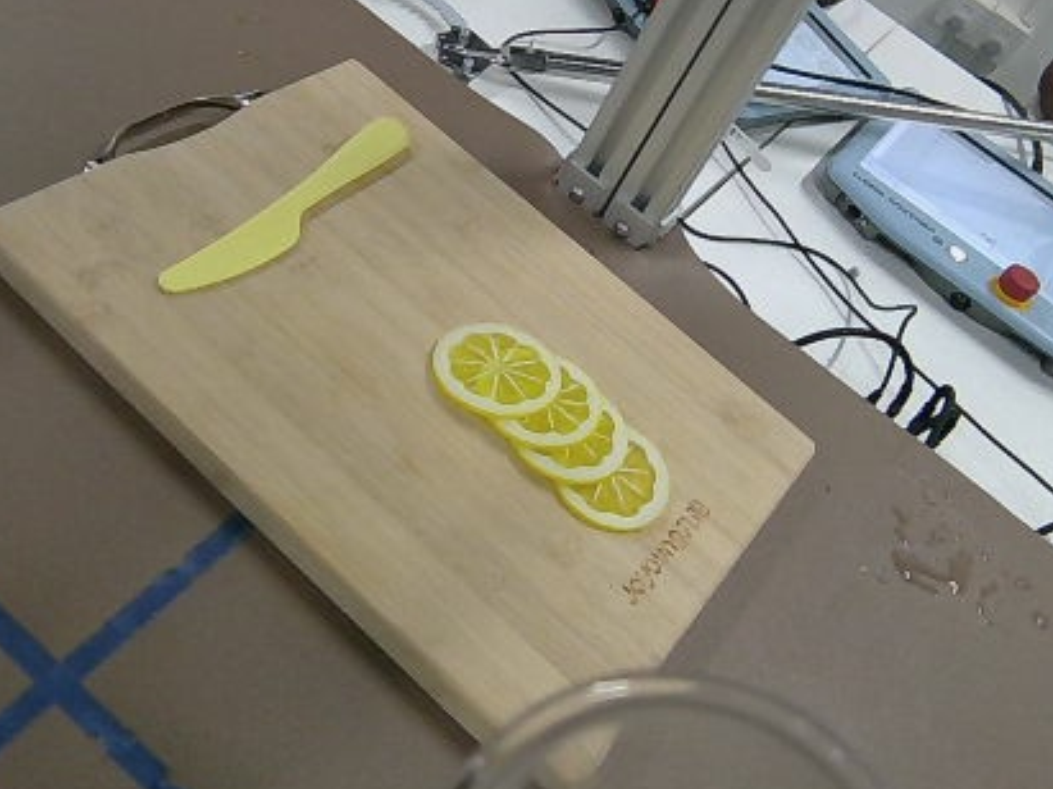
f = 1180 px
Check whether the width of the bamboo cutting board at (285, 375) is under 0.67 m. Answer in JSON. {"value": true}
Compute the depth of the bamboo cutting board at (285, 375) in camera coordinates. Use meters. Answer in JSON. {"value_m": 0.500}
